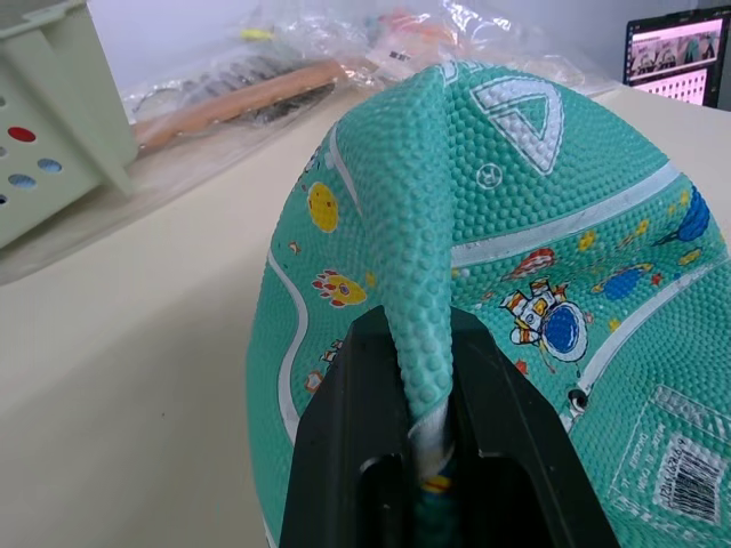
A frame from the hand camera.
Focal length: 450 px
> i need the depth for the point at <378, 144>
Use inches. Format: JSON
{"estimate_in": 3.2}
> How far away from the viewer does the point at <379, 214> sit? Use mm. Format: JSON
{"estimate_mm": 76}
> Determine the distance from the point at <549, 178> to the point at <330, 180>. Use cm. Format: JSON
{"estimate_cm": 4.9}
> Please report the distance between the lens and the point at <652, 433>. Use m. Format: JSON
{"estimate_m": 0.123}
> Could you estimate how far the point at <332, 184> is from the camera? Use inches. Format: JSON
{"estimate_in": 4.2}
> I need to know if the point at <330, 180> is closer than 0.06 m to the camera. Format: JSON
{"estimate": false}
